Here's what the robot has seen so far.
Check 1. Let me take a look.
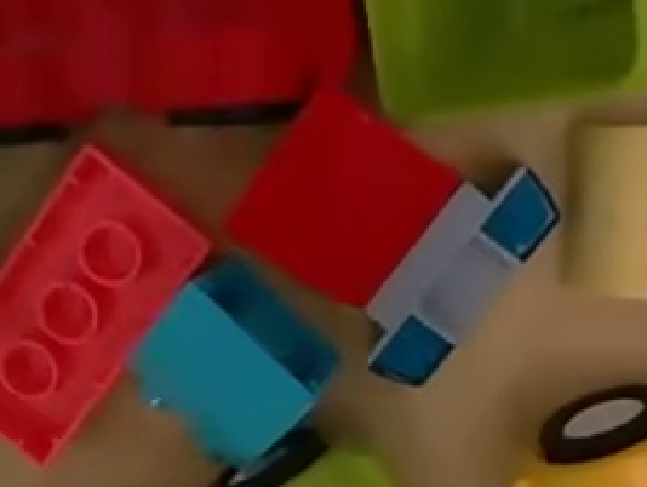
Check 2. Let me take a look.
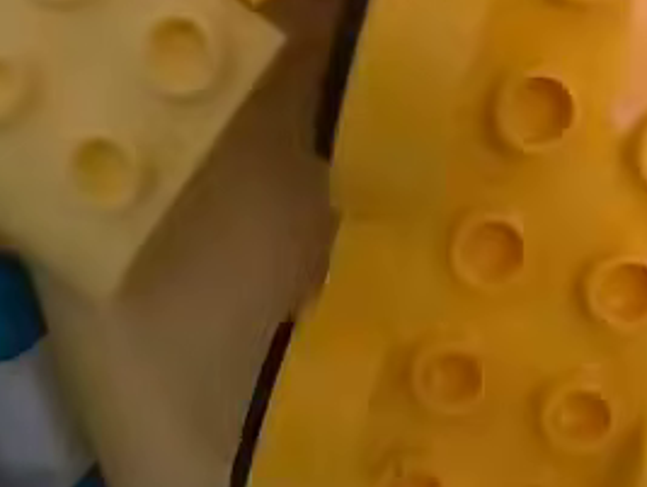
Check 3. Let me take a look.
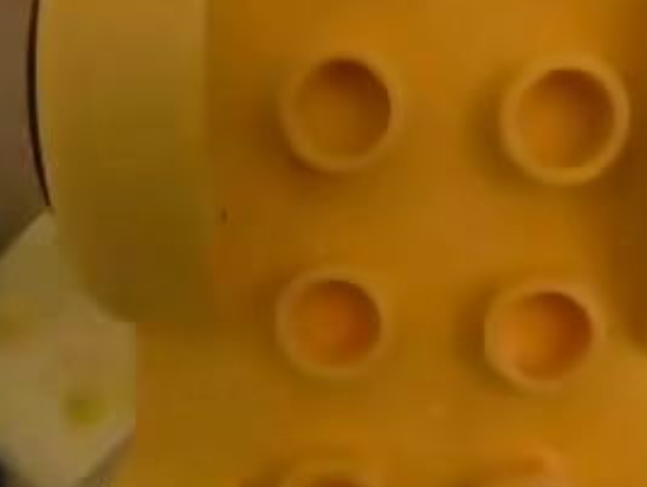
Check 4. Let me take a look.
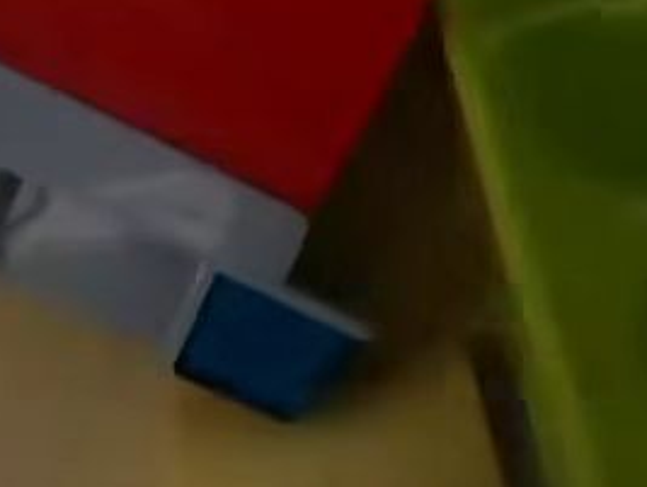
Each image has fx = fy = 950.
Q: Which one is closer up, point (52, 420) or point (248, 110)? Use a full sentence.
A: Between point (248, 110) and point (52, 420), the nearer to the camera turns out to be point (248, 110).
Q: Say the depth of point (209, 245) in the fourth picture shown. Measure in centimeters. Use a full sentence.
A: Seen from the camera, point (209, 245) in the fourth picture shown lies at a depth of 8.1 cm.
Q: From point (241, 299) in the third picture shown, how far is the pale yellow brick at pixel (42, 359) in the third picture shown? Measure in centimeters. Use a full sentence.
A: The estimated distance from the pale yellow brick at pixel (42, 359) in the third picture shown to point (241, 299) in the third picture shown is 7.8 cm.
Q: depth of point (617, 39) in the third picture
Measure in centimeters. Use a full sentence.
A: The image puts point (617, 39) in the third picture at a depth of 7.1 cm.
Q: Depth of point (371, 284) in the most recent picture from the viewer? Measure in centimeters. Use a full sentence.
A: The camera is separated from point (371, 284) in the most recent picture by 9.7 cm.
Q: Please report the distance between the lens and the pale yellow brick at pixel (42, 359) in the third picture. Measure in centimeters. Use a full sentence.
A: From the lens, the pale yellow brick at pixel (42, 359) in the third picture is about 14.5 cm away.
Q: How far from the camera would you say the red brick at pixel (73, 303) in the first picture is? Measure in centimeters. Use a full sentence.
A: The estimated depth of the red brick at pixel (73, 303) in the first picture from the camera is 20.1 cm.
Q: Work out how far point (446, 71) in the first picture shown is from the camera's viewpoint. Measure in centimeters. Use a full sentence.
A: Point (446, 71) in the first picture shown lies at roughly 17.8 cm from the camera.
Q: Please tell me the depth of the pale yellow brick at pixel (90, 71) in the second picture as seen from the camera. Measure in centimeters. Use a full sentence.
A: The depth at the pale yellow brick at pixel (90, 71) in the second picture is 11.3 cm.
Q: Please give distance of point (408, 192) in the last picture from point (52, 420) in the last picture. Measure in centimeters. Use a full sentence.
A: The distance from point (408, 192) in the last picture to point (52, 420) in the last picture is 4.5 cm.
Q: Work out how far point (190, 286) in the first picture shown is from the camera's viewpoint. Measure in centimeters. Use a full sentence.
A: The depth at point (190, 286) in the first picture shown is 17.5 cm.
